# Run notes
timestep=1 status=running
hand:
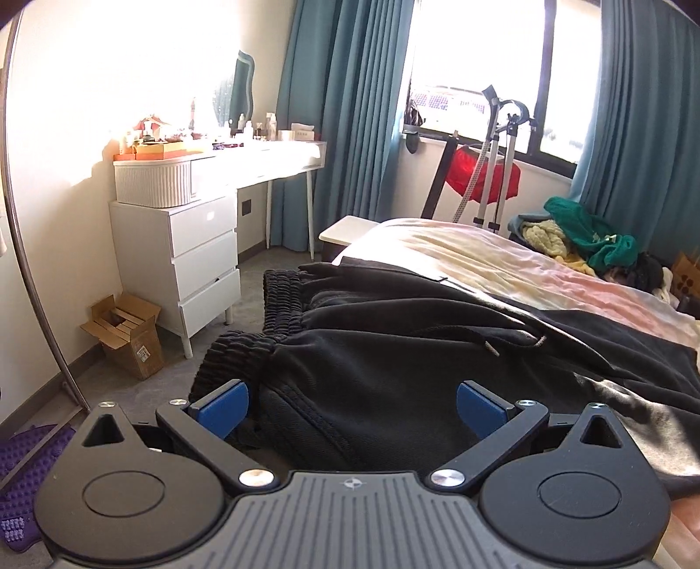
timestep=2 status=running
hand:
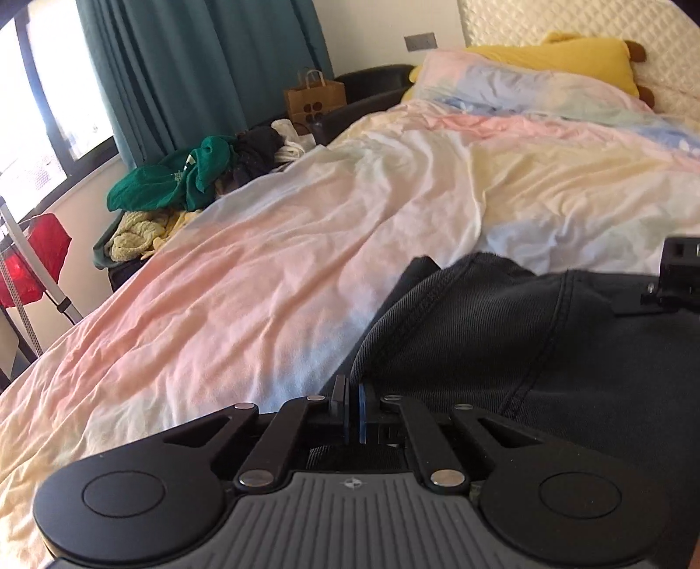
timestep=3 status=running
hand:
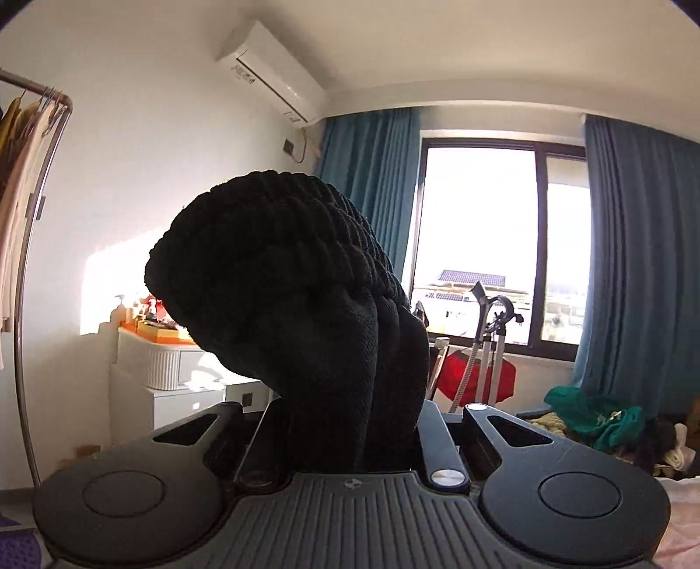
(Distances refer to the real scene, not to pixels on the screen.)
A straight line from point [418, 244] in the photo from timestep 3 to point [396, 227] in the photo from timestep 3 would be 0.301 m long.
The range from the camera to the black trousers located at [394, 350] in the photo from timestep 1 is 0.290 m.
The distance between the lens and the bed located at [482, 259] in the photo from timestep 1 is 0.679 m.
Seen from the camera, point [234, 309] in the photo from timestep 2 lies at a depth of 0.303 m.
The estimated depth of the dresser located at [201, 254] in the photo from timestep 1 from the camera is 1.106 m.
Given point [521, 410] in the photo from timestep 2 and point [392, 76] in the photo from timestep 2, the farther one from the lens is point [392, 76] in the photo from timestep 2.
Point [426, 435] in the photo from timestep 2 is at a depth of 0.078 m.
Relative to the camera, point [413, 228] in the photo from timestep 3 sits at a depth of 2.075 m.
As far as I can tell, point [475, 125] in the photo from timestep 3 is 1.866 m from the camera.
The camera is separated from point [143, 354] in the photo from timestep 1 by 1.036 m.
